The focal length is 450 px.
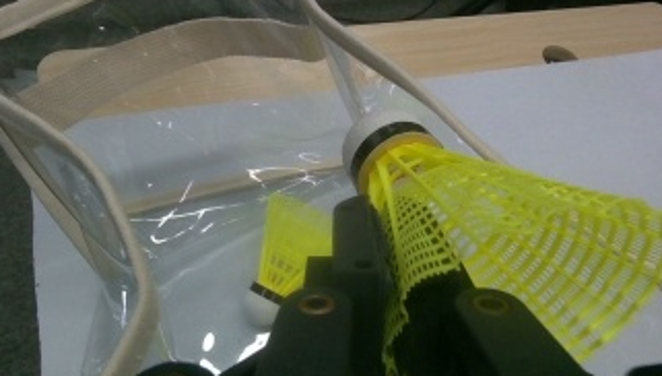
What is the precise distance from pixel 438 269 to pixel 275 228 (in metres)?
0.222

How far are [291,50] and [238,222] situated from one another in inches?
5.49

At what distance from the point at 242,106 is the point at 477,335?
0.352 meters

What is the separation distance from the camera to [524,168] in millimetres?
412

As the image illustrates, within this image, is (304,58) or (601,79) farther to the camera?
(601,79)

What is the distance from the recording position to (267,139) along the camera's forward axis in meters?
0.375

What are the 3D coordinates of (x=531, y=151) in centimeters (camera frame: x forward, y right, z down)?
(42.4, 19.0, -3.4)

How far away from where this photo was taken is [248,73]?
1.346ft

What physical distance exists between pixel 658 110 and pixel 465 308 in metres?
0.553

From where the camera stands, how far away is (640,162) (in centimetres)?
44.6

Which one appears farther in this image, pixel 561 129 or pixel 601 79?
pixel 601 79

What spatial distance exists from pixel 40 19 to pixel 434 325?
228mm

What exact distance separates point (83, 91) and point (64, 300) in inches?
5.50

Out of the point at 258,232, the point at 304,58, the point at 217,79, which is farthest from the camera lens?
the point at 217,79

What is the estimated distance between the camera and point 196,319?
11.54 inches

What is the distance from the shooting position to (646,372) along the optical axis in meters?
0.059

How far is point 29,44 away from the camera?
0.219 meters

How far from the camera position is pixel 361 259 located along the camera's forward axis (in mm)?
82

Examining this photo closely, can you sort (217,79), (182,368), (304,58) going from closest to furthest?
1. (182,368)
2. (304,58)
3. (217,79)

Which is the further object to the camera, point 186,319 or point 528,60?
point 528,60

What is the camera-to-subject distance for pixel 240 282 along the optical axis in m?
0.310

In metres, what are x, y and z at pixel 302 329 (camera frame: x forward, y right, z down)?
(0.066, -0.004, 0.021)

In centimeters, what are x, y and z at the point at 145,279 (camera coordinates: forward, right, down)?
(11.5, -4.8, 2.4)
